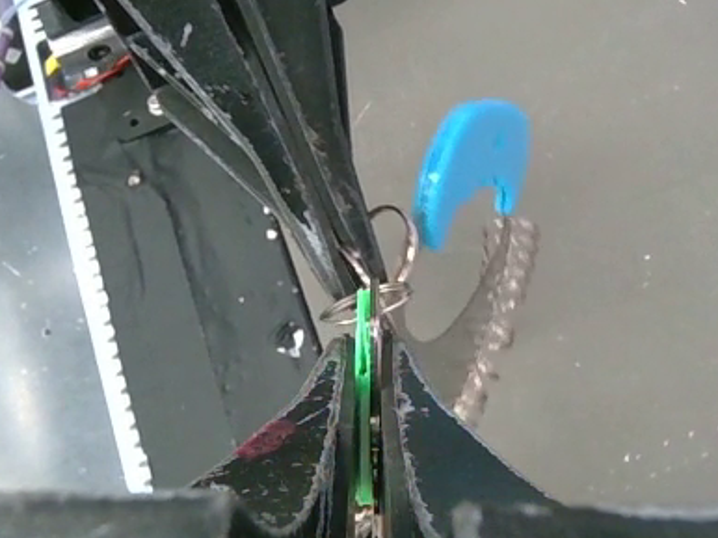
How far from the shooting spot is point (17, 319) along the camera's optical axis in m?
0.464

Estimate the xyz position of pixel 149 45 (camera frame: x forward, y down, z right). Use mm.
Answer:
(161, -49, -46)

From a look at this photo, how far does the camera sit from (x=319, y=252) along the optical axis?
6.19 inches

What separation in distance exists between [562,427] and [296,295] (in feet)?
0.556

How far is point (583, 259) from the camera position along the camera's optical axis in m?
0.413

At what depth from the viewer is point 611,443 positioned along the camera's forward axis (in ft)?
1.264

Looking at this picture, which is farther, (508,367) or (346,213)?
(508,367)

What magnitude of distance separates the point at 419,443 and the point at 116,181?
1.392 ft

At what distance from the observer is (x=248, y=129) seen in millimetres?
145

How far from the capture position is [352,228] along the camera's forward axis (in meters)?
0.155

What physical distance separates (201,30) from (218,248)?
0.324 metres

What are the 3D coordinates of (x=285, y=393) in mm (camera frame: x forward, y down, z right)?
(422, 71, -42)

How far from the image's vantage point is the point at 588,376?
396 millimetres

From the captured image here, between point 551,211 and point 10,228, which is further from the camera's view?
point 10,228

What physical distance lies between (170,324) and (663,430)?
28.6cm

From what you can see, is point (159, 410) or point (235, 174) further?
point (159, 410)

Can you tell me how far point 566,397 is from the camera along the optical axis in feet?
1.298

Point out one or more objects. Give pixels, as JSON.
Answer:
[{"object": "green key", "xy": [363, 432]}]
